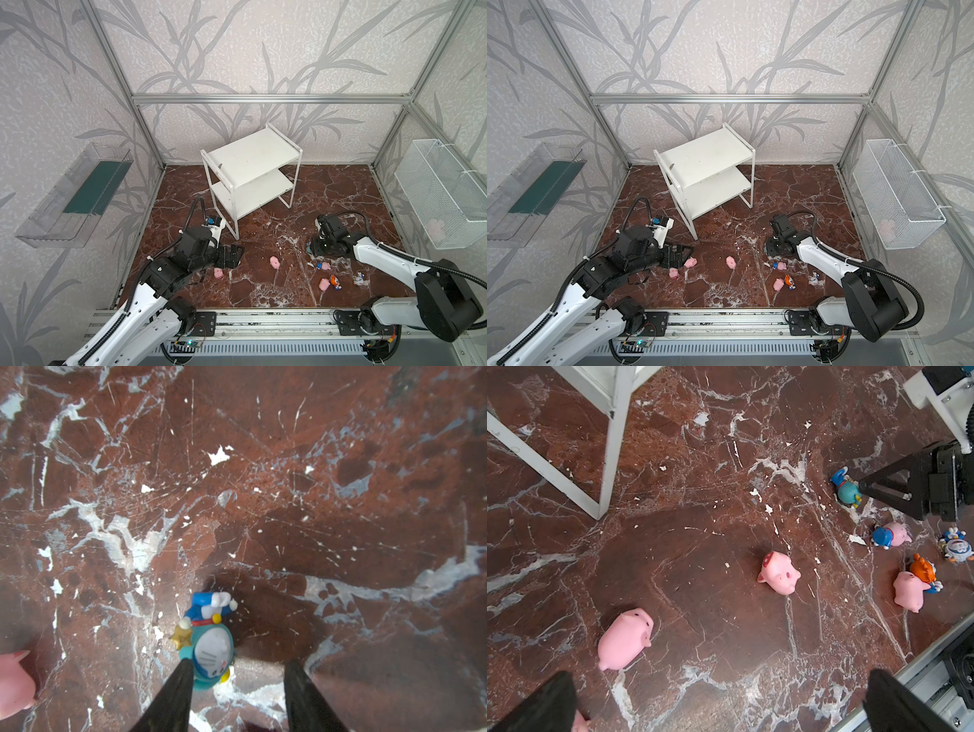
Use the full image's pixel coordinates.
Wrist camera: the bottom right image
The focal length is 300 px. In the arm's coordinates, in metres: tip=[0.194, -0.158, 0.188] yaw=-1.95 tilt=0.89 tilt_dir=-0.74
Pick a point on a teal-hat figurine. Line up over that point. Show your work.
Teal-hat figurine: pixel (847, 490)
Going straight down, the gripper lands at: (636, 657)
Offset right in the image ~ 0.251 m
Offset up in the image ~ 0.174 m
Image right, in the arm's axes = (cos(yaw), sin(yaw)) = (cos(-1.95), sin(-1.95)) = (-0.370, -0.929)
Image up, in the arm's axes = (-sin(yaw), cos(yaw)) = (0.929, -0.370)
Move = offset right * image right + offset up * image up = 0.251 * (-0.370, -0.929) + 0.174 * (0.929, -0.370) = (0.069, -0.298) m
Target = tip + move = (0.194, -0.158) + (0.069, -0.298) = (0.263, -0.456) m
Length of the move = sqrt(0.069**2 + (-0.298)**2) = 0.306 m
Lined up before the move (within 0.02 m)? 0.306 >= 0.02, so no
